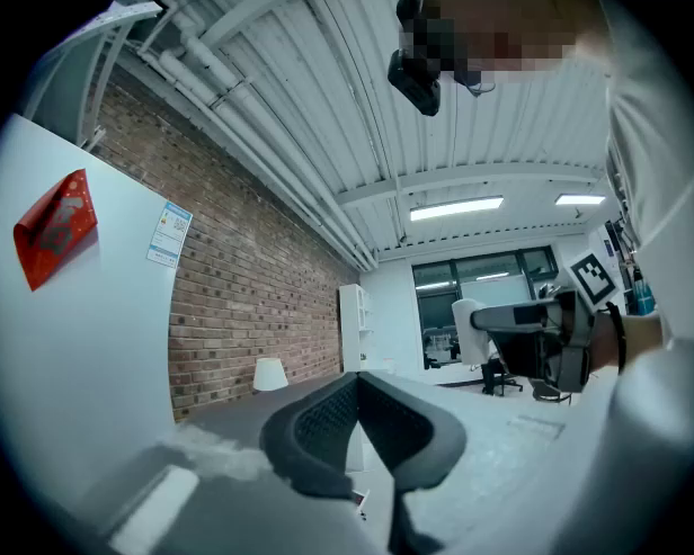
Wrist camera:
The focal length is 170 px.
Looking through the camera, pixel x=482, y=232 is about 2796 millimeters away.
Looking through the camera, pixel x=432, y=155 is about 1456 millimeters away.
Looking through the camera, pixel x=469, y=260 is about 3186 millimeters away.
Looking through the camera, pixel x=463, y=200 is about 1590 millimeters away.
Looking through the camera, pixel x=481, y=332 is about 174 millimeters away.
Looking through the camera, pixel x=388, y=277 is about 3393 millimeters away.
